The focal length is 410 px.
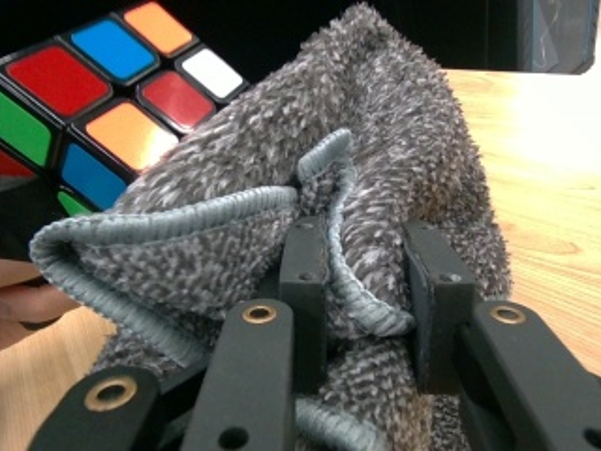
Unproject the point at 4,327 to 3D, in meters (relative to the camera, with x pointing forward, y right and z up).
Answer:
(0.213, -0.148, -0.051)

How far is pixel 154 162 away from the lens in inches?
3.86

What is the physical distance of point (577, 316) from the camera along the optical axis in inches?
7.89

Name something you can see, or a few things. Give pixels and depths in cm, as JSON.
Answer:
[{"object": "cloth", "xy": [380, 149], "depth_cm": 11.5}]

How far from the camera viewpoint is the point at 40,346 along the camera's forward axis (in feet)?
1.08

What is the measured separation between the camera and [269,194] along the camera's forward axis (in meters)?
0.09

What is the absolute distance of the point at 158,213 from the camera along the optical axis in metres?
0.08

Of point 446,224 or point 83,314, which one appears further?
point 83,314

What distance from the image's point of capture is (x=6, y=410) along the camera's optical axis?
0.28 m

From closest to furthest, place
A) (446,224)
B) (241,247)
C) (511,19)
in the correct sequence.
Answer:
(241,247) < (446,224) < (511,19)

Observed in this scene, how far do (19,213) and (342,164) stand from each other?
81 mm

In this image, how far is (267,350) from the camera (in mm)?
60

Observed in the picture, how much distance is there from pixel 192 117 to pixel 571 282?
217 millimetres

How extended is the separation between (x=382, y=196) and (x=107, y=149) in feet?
0.21

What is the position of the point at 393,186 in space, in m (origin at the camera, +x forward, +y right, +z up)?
(0.100, 0.023, 0.009)

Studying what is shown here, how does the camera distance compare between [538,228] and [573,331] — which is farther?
[538,228]

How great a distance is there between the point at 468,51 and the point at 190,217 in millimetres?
1390

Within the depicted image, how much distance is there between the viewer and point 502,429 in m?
0.06
